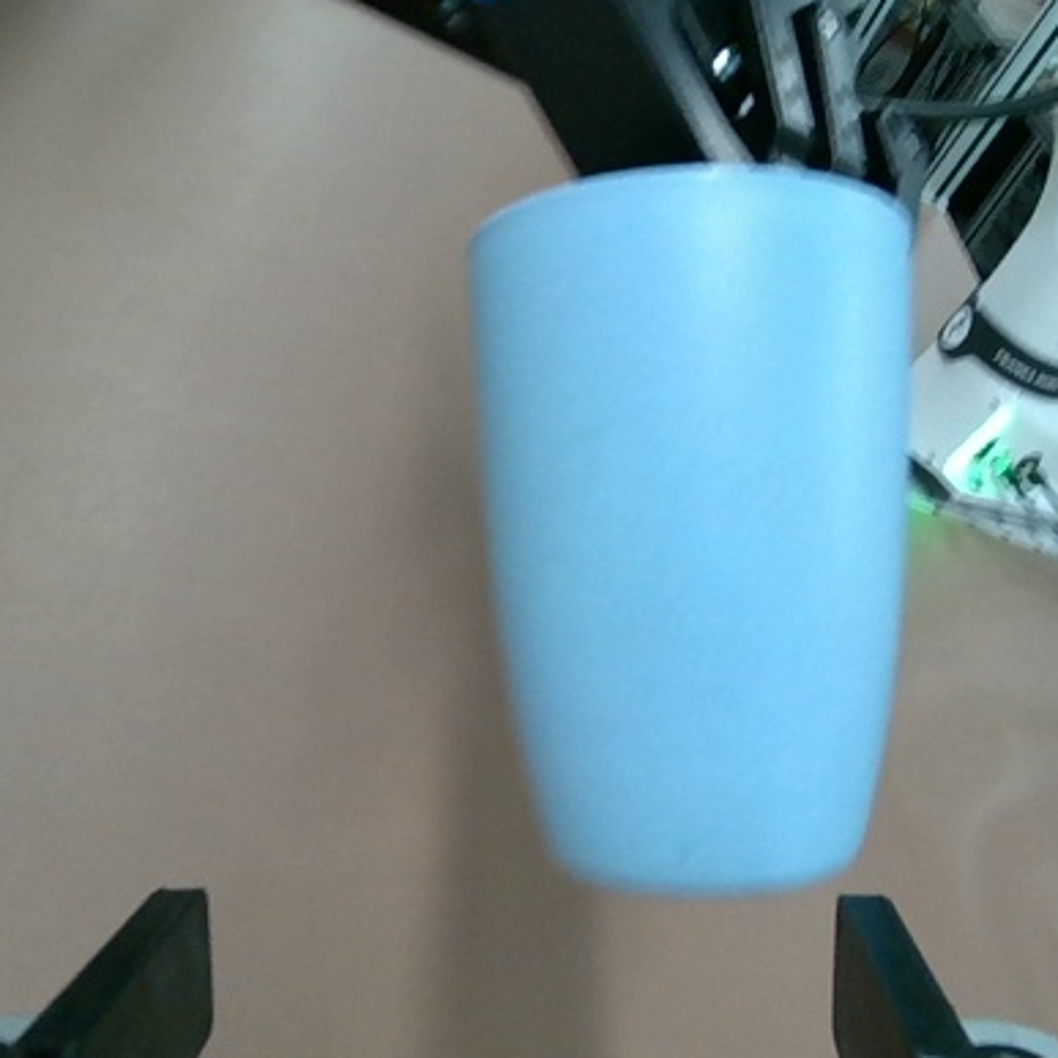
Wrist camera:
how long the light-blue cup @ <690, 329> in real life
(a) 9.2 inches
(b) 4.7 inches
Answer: (b)
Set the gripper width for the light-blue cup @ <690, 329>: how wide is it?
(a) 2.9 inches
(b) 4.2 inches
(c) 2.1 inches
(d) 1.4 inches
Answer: (a)
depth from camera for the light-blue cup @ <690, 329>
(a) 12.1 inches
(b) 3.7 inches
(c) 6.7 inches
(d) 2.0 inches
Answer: (c)
